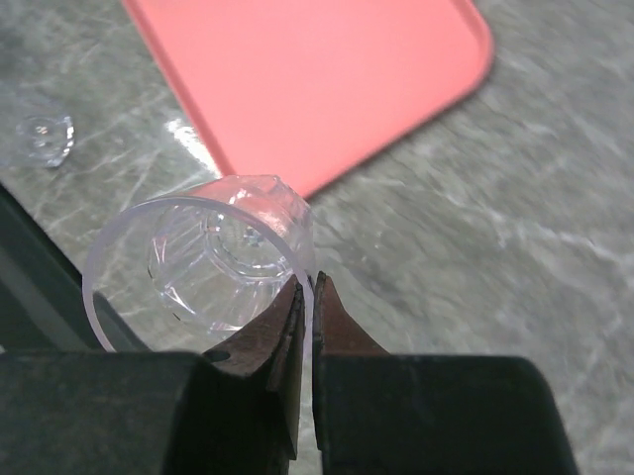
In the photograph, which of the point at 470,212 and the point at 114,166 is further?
the point at 114,166

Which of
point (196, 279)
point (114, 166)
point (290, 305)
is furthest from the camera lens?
point (114, 166)

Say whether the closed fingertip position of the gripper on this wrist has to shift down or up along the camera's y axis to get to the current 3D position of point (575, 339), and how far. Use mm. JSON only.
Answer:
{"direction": "down", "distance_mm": 55}

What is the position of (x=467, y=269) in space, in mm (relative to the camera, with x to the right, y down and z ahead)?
(104, 25, 285)

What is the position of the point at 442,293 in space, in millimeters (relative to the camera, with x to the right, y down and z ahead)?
(88, 43, 290)

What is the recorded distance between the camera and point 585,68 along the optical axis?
0.258 metres

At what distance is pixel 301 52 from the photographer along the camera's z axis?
303mm

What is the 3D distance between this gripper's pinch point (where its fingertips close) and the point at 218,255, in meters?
0.071

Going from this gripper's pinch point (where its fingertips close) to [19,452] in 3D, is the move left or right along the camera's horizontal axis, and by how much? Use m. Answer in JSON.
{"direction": "left", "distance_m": 0.018}

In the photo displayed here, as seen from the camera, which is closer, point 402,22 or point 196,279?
point 196,279

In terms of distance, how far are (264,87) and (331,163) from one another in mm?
84

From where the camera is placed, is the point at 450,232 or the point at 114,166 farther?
the point at 114,166

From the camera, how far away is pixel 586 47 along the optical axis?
25.7cm

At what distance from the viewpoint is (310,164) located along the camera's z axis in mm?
306

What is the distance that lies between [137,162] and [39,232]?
5.37 inches

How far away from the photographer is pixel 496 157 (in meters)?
0.275

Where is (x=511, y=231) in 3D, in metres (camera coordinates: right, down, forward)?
(0.133, -0.003, 0.276)

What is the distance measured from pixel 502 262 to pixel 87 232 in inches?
14.45

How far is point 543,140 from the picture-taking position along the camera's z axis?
267 mm

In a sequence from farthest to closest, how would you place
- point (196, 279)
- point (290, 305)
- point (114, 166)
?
1. point (114, 166)
2. point (196, 279)
3. point (290, 305)

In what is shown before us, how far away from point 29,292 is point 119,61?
0.804 ft

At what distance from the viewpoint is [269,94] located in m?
0.311

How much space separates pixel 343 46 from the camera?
0.294 meters

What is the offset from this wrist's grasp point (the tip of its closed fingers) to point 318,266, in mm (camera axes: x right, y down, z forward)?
(0, 7, 164)

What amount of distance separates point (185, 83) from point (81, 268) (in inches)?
8.01

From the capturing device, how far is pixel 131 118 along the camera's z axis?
34.9 cm

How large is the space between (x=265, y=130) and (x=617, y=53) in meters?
0.250
